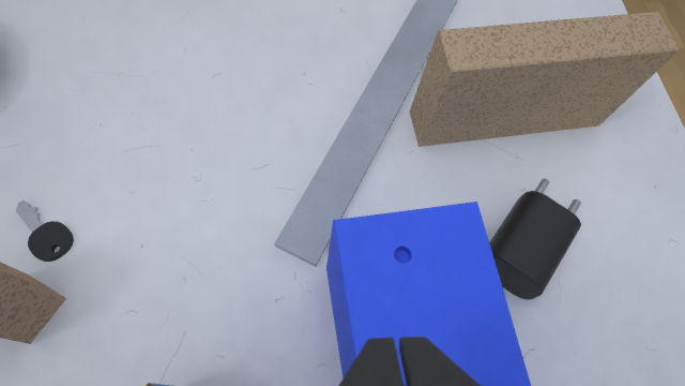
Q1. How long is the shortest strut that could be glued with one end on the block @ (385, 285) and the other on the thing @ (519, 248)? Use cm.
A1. 1.9

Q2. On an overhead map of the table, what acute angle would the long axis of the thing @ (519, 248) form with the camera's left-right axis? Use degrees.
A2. 53

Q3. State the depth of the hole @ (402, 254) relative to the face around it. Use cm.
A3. 0.5

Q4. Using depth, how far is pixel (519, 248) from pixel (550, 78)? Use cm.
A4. 8.3

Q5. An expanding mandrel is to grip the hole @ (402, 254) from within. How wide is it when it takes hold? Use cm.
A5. 0.7

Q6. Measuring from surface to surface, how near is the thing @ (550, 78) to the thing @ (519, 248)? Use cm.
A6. 3.4

